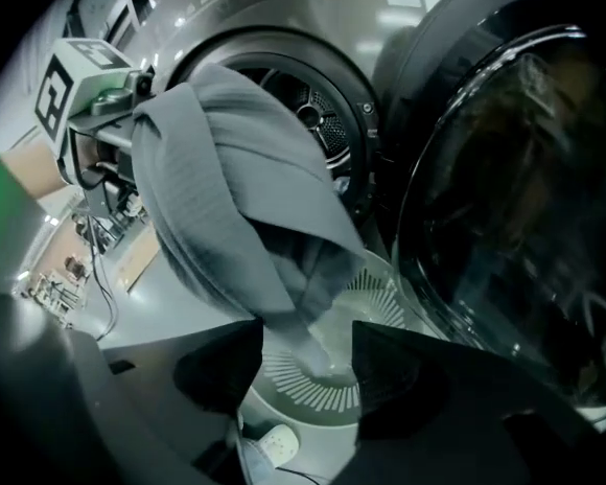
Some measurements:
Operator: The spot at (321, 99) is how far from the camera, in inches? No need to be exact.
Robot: Approx. 19 in.
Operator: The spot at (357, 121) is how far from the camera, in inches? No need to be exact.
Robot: Approx. 7 in.
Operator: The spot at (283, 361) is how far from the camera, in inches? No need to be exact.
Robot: Approx. 13 in.
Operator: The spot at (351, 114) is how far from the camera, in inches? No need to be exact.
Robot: Approx. 7 in.
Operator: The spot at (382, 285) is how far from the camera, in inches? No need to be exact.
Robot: Approx. 13 in.
